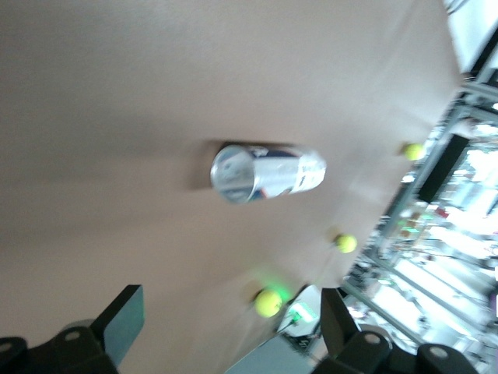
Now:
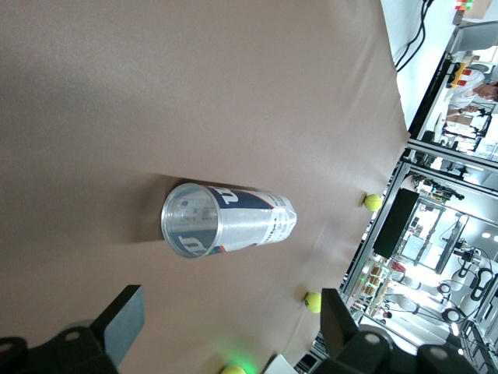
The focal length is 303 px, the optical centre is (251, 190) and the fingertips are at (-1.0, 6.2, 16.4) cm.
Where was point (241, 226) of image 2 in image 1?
[273, 179]
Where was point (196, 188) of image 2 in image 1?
[237, 149]
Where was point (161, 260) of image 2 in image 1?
[211, 205]
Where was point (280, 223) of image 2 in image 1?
[308, 175]
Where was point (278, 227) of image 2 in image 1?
[307, 178]
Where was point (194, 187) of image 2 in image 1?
[236, 148]
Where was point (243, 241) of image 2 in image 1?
[277, 191]
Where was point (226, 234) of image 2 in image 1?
[262, 185]
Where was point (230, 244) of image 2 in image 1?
[267, 192]
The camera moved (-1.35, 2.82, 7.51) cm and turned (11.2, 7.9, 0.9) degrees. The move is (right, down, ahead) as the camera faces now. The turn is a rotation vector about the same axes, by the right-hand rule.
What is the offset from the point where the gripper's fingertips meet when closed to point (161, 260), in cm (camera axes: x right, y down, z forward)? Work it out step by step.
Match in image 1: (211, 205)
Lens distortion: small
With the camera's turn undone = (211, 205) rotated by (-11.2, -7.9, -0.9) degrees = (166, 268)
Shift in y = 268 - 260 = 8 px, too small to triangulate
Depth by eye ≈ 35.3 cm
Right of the camera = (x - centre x) * depth / focal length = (161 - 251) * 35.3 / 303 = -10.5 cm
Down from the camera = (y - centre y) * depth / focal length = (260 - 190) * 35.3 / 303 = 8.2 cm
From the fingertips = (right, down, depth) - fingertips = (-10.5, 8.2, 35.3) - (-1.0, 6.2, 16.4) = (-9.5, 2.0, 18.9) cm
Between the fingers? no
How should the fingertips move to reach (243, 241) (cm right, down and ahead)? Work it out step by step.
Match in image 1: (277, 191)
Lens distortion: small, but there's too little parallax to triangulate reliably
Depth by eye ≈ 35.0 cm
Right of the camera = (x - centre x) * depth / focal length = (243 - 251) * 35.0 / 303 = -0.9 cm
Down from the camera = (y - centre y) * depth / focal length = (241 - 190) * 35.0 / 303 = 5.9 cm
From the fingertips = (right, down, depth) - fingertips = (-0.9, 5.9, 35.0) - (-1.0, 6.2, 16.4) = (0.1, -0.3, 18.6) cm
Between the fingers? no
